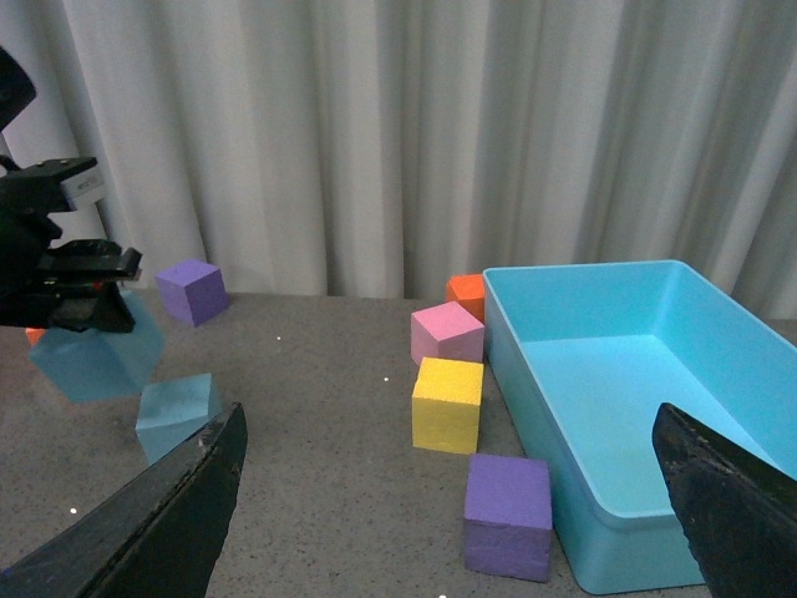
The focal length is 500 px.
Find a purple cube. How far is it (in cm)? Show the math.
Pixel: (507, 498)
Edges: (464, 514), (551, 520)
Apparent size = sqrt((551 - 464)^2 + (520 - 514)^2) = 87 px
True size ≈ 5.7 cm
Depth = focal length * true size / apparent size = 500 * 5.7 / 87 = 32.8 cm
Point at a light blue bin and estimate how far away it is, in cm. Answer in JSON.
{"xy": [593, 343], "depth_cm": 59.8}
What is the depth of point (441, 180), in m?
0.66
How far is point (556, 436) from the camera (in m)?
0.35
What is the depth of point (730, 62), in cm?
54.8
